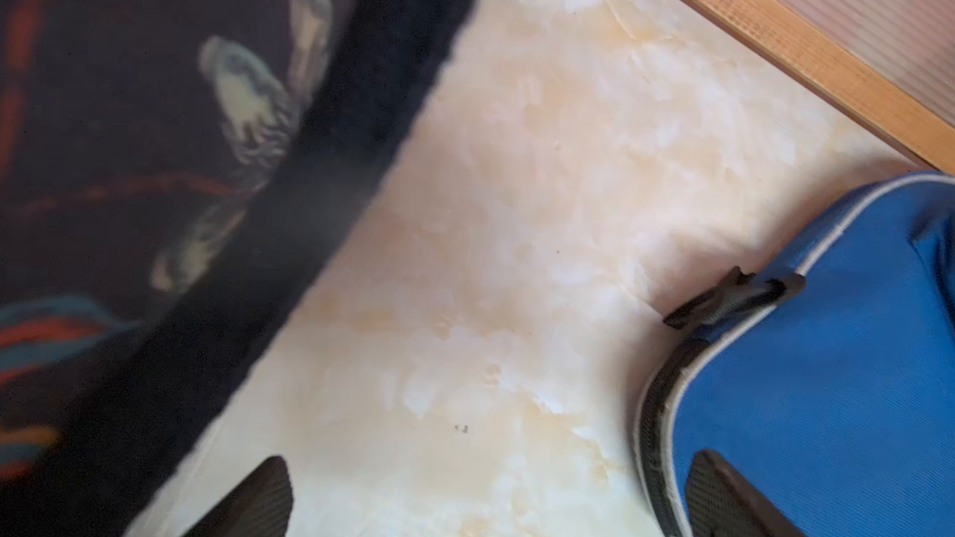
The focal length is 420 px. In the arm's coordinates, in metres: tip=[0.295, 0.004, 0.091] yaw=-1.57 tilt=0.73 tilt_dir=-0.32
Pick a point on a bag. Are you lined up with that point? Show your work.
Bag: at (884, 373)
Where the gripper would land if lowered vertically: (430, 412)
Error right in the image ≈ 0.193 m
Error up in the image ≈ 0.012 m
Image right, in the arm's axes = (cos(yaw), sin(yaw)) = (cos(-1.57), sin(-1.57)) = (0.001, -1.000)
Image up, in the arm's axes = (-sin(yaw), cos(yaw)) = (1.000, 0.001)
Move = error right · image right + error up · image up = 0.193 · (0.001, -1.000) + 0.012 · (1.000, 0.001) = (0.012, -0.193) m
Goal = tip + move = (0.295, 0.004) + (0.012, -0.193) = (0.307, -0.189) m
Length of the move = √(0.012² + (-0.193)²) = 0.193 m
Lined up (within 0.02 m)? 0.193 ≥ 0.02, so no
